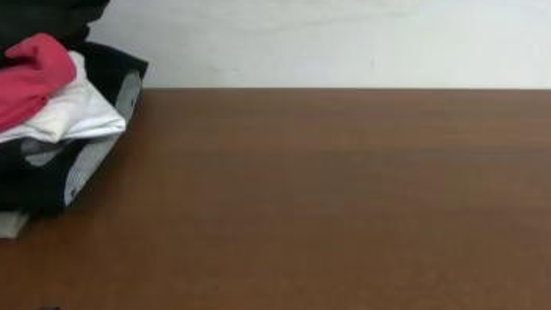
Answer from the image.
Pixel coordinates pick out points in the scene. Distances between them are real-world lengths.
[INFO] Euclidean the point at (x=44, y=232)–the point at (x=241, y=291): 6.4 inches
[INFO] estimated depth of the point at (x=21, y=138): 15.6 inches
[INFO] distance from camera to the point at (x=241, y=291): 13.4 inches
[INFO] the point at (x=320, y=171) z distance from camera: 18.4 inches
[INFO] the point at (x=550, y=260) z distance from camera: 14.2 inches
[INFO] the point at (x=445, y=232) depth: 15.4 inches
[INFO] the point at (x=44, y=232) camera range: 15.6 inches
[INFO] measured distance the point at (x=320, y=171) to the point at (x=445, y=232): 5.1 inches
